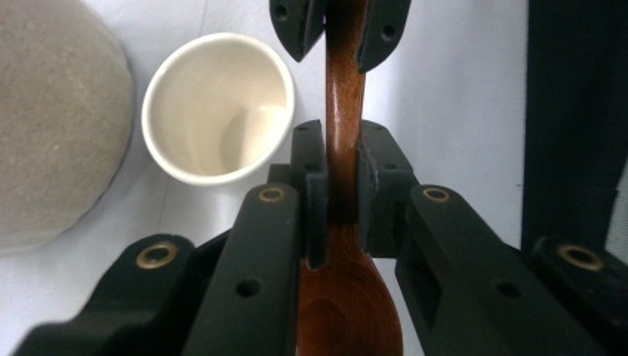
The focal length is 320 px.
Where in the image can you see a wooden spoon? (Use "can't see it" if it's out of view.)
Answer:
(x=344, y=126)
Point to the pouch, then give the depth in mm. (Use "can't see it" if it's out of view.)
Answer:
can't see it
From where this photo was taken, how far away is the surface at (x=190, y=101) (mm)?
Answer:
149
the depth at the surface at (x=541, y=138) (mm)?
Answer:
181
